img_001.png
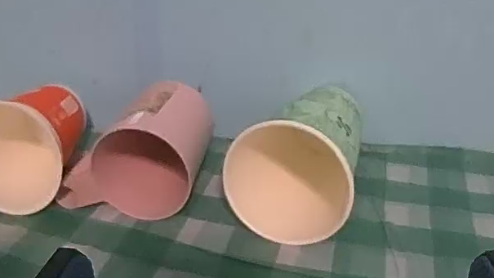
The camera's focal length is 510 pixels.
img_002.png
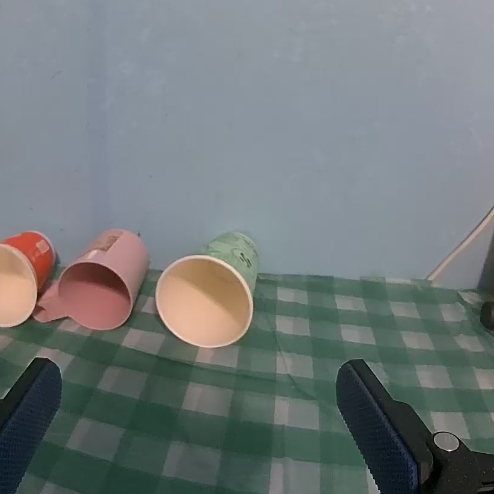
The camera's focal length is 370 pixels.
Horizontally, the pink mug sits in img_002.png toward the left.
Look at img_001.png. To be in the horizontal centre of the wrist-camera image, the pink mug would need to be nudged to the right.
